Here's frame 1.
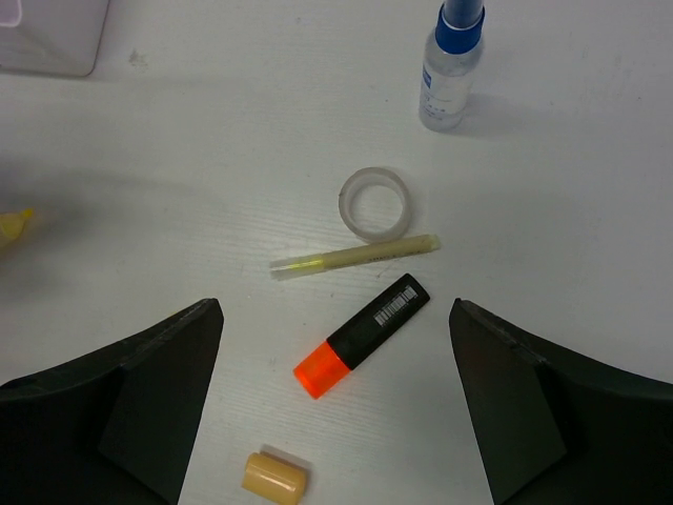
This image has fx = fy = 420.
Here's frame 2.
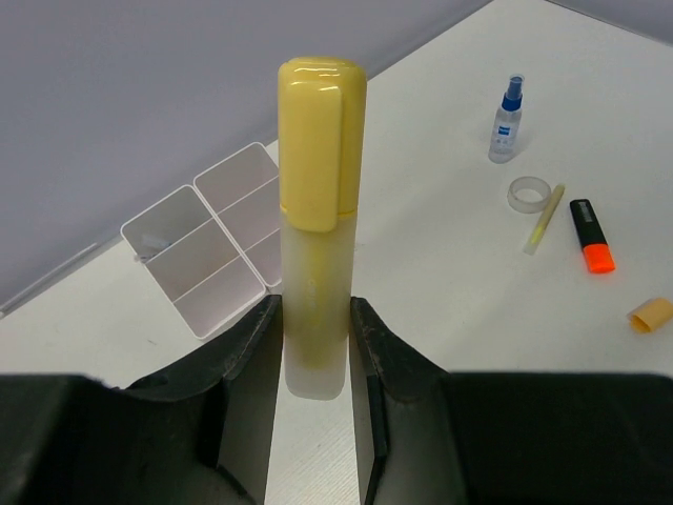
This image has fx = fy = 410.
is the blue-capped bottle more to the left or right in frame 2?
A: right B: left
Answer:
A
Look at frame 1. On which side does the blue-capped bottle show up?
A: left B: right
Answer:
B
